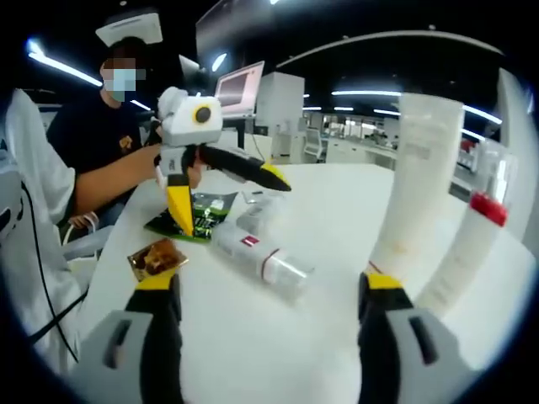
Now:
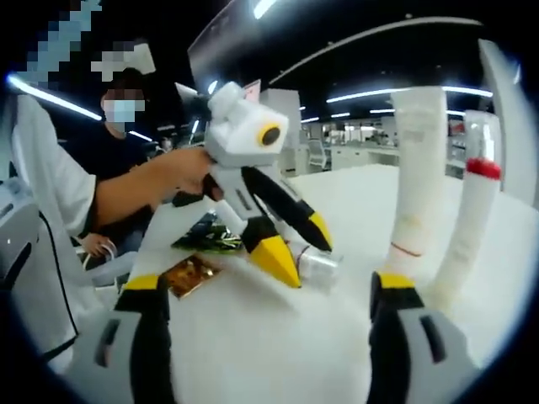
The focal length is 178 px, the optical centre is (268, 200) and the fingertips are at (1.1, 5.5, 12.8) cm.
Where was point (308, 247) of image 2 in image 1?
[278, 251]
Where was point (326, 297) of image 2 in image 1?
[289, 308]
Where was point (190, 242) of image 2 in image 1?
[163, 224]
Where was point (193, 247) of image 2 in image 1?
[165, 230]
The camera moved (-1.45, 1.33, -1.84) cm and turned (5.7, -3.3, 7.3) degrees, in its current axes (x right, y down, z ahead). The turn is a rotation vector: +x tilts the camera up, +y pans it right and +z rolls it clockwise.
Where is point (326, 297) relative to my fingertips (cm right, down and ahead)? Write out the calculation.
Same point in image 1: (289, 308)
Lens distortion: large, but it mostly cancels out here
With the camera's turn undone = (289, 308) rotated by (-5.7, 3.3, -7.3) degrees = (317, 331)
Disparity in y = 331 - 297 = 34 px
Pixels from centre = 331 - 200 = 131 px
Depth = (focal length * move down - pixels from centre * move ahead) / disparity = (178 * 1.33 - 131 * (-1.84)) / 34 = (236.74 - (-241.04)) / 34 = 477.78 / 34 = 14.1 cm
Right of the camera ≈ 5.3 cm
Down from the camera ≈ 9.0 cm
From the fingertips = (right, down, depth) - fingertips = (5.3, 9.0, 14.1) - (1.1, 5.5, 12.8) = (4.2, 3.5, 1.3) cm
Would the fingertips close on that exact spot? no
